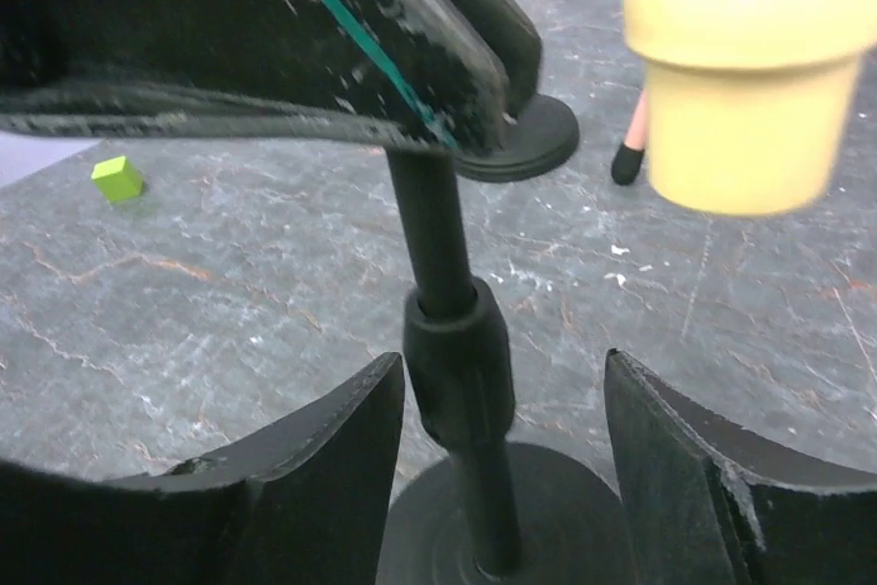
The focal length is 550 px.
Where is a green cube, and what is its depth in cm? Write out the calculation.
Position in the image: (117, 179)
Edge pixels: (104, 162), (130, 197)
Size in the image = sqrt((130 - 104)**2 + (197 - 162)**2) = 44 px
Physical size ~ 3.4 cm
Depth = focal length * physical size / size in the image = 550 * 3.4 / 44 = 42.5 cm
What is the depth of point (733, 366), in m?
0.274
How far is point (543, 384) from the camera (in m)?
0.281
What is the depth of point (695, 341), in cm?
28.8
